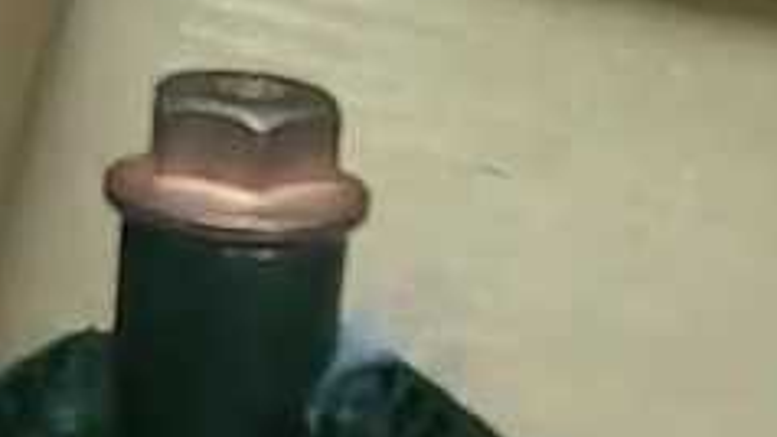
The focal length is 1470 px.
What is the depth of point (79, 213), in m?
0.162
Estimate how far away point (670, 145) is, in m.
0.168
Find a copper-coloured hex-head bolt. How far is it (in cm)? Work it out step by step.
Location: (239, 167)
Opposite edges: (236, 73), (236, 239)
Apparent span = 239 − 73 = 166 px
True span ≈ 1.3 cm
Distance from the camera = focal length × true span / apparent span = 1470 × 1.3 / 166 = 11.5 cm
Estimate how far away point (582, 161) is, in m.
0.167
